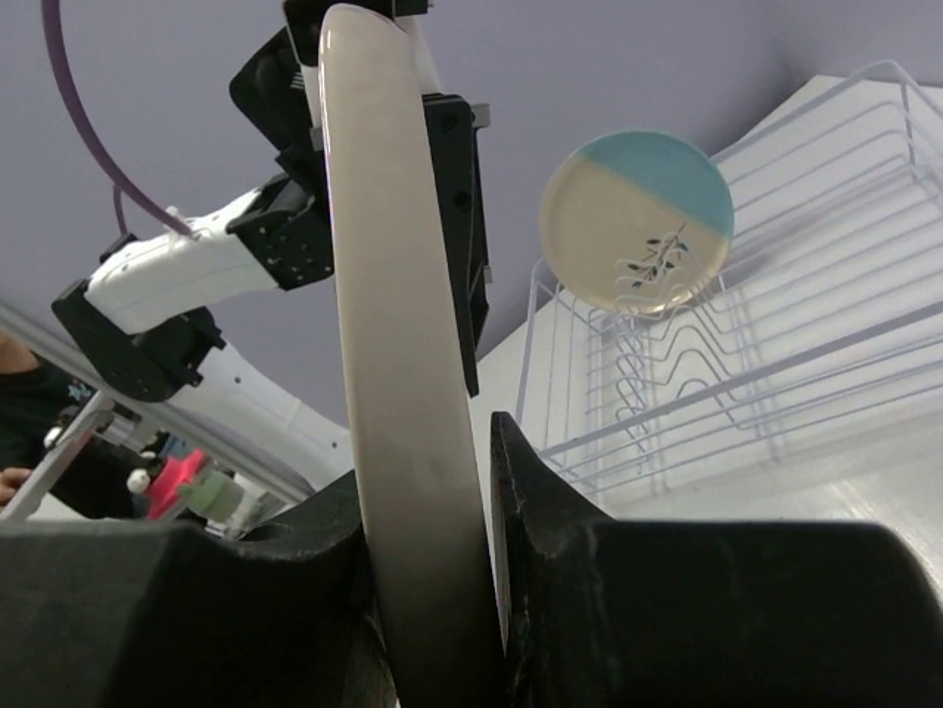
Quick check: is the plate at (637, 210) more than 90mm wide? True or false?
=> True
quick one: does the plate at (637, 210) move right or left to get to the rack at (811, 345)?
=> Right
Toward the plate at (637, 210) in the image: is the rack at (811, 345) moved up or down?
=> Up
